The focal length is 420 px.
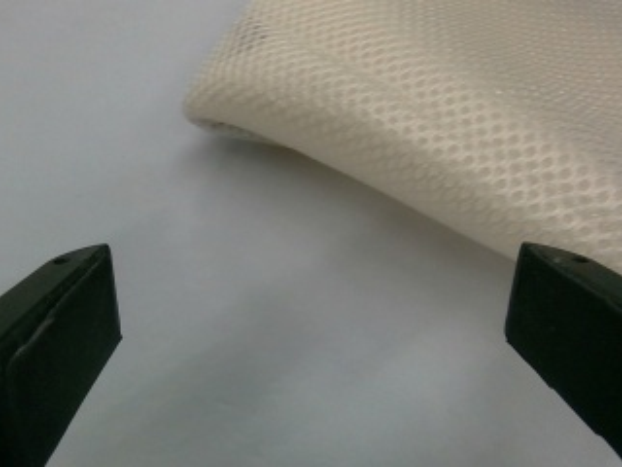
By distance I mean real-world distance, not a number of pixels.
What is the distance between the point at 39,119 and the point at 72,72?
0.032 metres

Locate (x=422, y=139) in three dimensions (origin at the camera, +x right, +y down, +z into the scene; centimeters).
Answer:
(3.7, -3.1, 14.4)

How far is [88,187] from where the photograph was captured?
0.562 feet

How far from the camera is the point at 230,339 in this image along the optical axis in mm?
152

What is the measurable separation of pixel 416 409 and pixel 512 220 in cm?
7.3

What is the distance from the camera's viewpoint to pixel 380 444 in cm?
14.6

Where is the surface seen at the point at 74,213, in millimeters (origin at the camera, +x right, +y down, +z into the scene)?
(-97, -8, 165)

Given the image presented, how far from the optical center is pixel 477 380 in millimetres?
161

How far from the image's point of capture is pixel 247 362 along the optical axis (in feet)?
0.492

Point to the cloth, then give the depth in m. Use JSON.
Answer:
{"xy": [483, 137], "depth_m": 0.138}

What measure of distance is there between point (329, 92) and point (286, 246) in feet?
0.203

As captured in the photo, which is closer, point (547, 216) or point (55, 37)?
point (547, 216)

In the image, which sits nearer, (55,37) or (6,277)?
(6,277)

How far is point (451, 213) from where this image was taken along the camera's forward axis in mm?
142

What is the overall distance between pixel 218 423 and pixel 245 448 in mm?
12

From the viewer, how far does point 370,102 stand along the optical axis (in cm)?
14.6

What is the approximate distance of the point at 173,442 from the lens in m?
0.135
